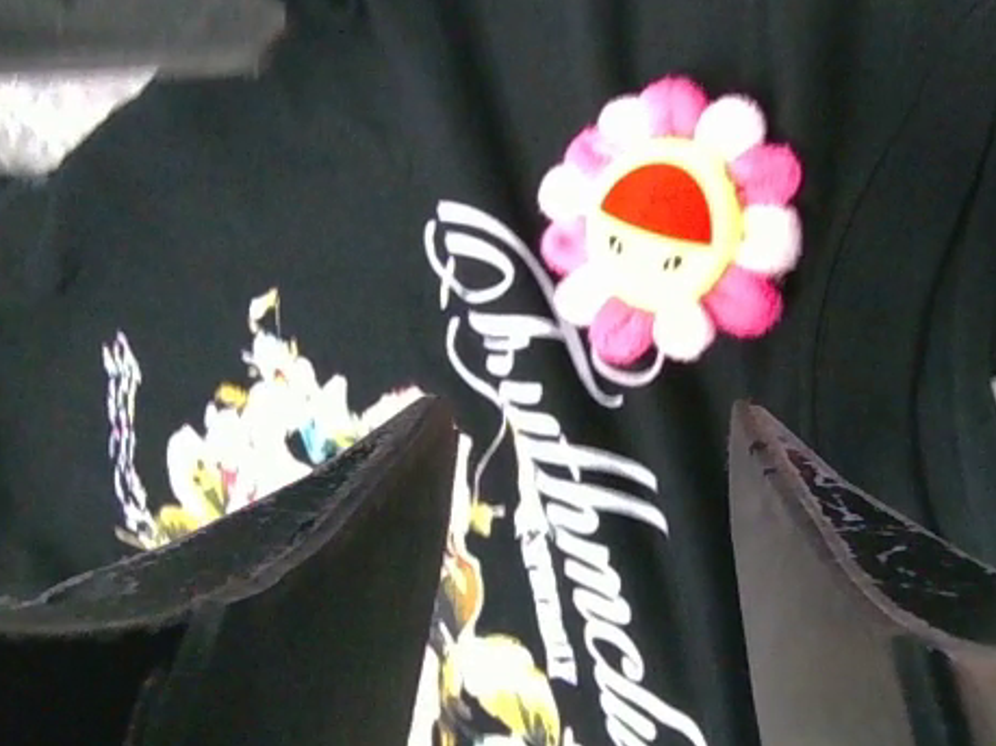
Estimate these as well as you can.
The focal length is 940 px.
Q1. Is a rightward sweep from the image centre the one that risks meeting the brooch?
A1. Yes

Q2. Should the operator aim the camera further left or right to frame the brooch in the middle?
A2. Right

